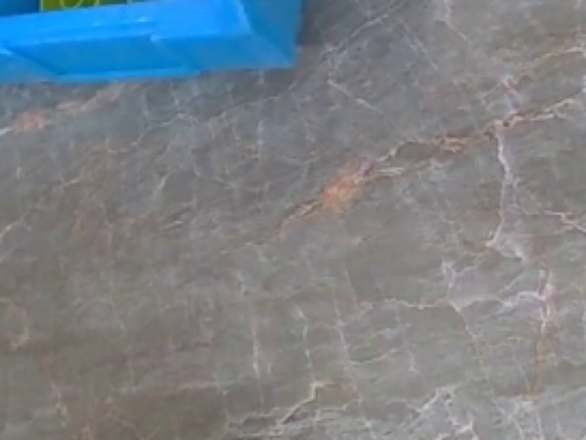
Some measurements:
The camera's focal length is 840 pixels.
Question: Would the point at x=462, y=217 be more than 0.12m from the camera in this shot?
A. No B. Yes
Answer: B

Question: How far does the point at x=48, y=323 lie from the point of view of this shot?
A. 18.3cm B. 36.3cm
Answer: B

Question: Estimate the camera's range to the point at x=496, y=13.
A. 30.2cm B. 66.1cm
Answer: A

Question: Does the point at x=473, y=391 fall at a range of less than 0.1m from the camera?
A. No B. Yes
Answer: A

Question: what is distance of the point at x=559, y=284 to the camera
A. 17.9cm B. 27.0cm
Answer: B

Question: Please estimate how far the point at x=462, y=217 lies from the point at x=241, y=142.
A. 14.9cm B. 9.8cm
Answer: B

